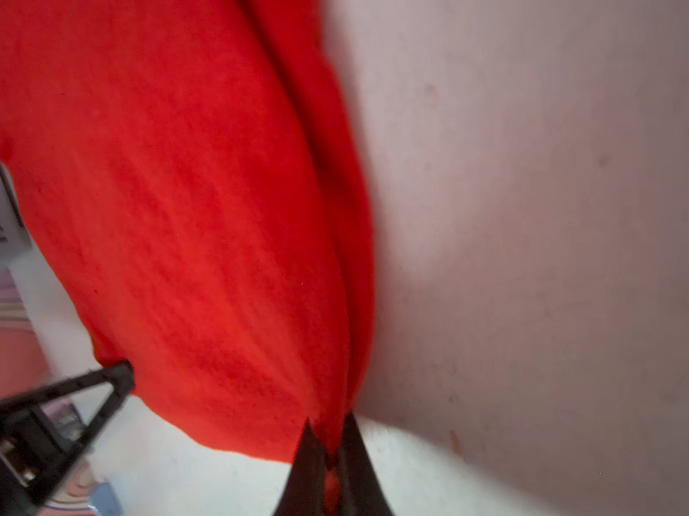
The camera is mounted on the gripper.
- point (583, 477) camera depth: 3 inches
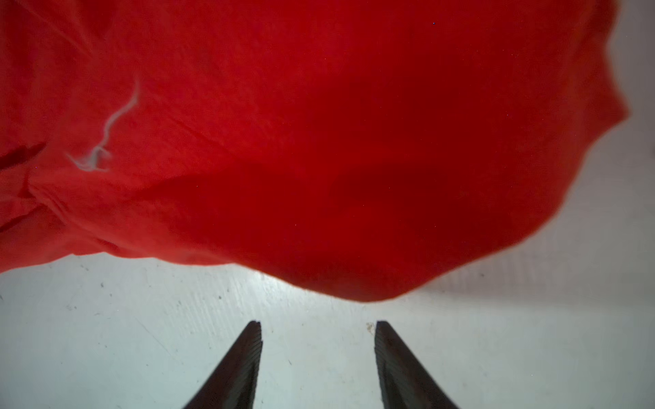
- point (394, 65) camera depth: 3 inches
